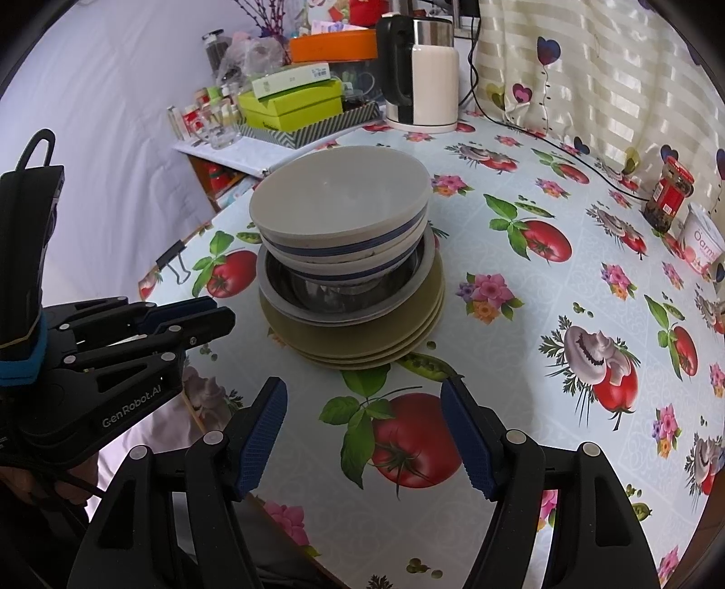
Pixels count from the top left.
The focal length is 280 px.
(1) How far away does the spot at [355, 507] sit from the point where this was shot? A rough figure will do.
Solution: 15 centimetres
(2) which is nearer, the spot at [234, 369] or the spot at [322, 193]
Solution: The spot at [322, 193]
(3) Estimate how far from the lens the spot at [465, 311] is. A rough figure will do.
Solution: 22 centimetres
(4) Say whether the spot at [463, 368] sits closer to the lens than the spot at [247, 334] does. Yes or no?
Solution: Yes
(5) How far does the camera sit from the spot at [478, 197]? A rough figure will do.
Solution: 30 centimetres
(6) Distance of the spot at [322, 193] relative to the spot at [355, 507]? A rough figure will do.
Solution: 21 centimetres
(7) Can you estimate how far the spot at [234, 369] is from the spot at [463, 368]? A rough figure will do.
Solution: 18 centimetres
